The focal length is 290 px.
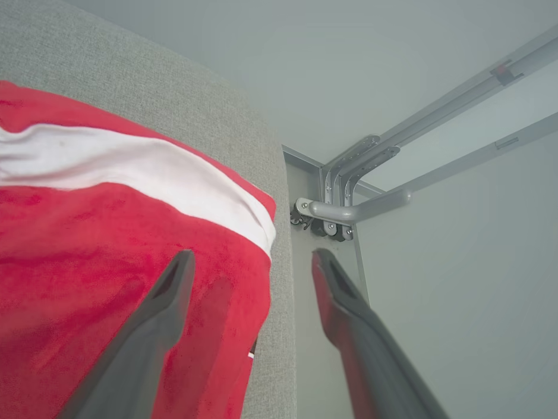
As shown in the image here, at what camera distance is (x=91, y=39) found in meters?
0.235

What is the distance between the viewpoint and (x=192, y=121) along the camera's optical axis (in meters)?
0.260

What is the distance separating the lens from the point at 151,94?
0.803ft

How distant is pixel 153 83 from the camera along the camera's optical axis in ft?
0.831

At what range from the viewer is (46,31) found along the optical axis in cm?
21.2

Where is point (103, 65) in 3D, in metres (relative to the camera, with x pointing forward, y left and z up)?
(0.229, 0.142, 0.117)

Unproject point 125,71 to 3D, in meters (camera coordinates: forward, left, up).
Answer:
(0.241, 0.129, 0.116)

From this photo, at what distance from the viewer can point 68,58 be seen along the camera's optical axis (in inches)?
8.34

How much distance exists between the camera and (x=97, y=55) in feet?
0.757

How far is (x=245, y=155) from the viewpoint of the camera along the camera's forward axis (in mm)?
283

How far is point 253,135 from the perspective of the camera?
30.5 centimetres
